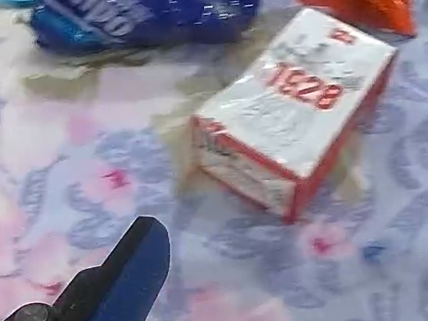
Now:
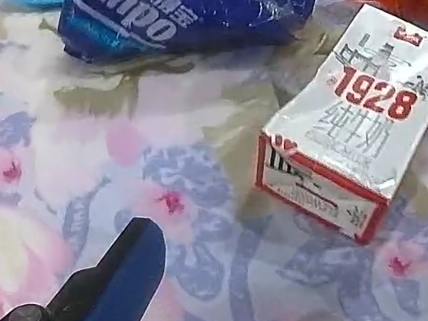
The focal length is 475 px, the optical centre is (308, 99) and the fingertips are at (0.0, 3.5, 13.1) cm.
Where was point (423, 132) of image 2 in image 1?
[345, 121]
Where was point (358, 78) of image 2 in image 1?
[291, 72]
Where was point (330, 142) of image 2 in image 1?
[257, 127]
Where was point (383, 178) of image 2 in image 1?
[301, 160]
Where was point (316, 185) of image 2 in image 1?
[245, 166]
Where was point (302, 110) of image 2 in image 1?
[234, 98]
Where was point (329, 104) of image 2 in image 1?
[260, 94]
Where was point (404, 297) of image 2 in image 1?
[325, 275]
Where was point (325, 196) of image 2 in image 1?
[253, 177]
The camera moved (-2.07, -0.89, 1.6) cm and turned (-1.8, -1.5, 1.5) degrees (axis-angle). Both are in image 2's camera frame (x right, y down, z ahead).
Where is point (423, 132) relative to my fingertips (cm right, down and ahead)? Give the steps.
In image 1: (345, 121)
Lens distortion: small
Without the rotation = (345, 121) rotated by (1.8, 1.5, -1.5) degrees = (358, 105)
Disparity in x = 358 - 423 = -65 px
Pixels from centre = 358 - 308 = 50 px
Depth = (focal length * move right - pixels from centre * move ahead) / disparity = (475 * (-2.07) - 50 * 1.6) / (-65) = (-983.25 - 80) / (-65) = -1063.25 / (-65) = 16.4 cm
Right of the camera = (x - centre x) * depth / focal length = (423 - 308) * 16.4 / 475 = 4.0 cm
Down from the camera = (y - centre y) * depth / focal length = (132 - 99) * 16.4 / 475 = 1.1 cm
Offset = (right, down, depth) - fingertips = (4.0, 1.1, 16.4) - (0.0, 3.5, 13.1) = (4.0, -2.4, 3.3) cm
Between the fingers? no
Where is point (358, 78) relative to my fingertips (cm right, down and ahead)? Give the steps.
In image 1: (291, 72)
Lens distortion: small
Without the rotation = (291, 72) rotated by (1.8, 1.5, -1.5) degrees = (303, 57)
Disparity in x = 303 - 358 = -55 px
Pixels from centre = 303 - 308 = -5 px
Depth = (focal length * move right - pixels from centre * move ahead) / disparity = (475 * (-2.07) - (-5) * 1.6) / (-55) = (-983.25 - (-8)) / (-55) = -975.25 / (-55) = 17.7 cm
Right of the camera = (x - centre x) * depth / focal length = (358 - 308) * 17.7 / 475 = 1.9 cm
Down from the camera = (y - centre y) * depth / focal length = (78 - 99) * 17.7 / 475 = -0.8 cm
Offset = (right, down, depth) - fingertips = (1.9, -0.8, 17.7) - (0.0, 3.5, 13.1) = (1.9, -4.3, 4.6) cm
Between the fingers? no
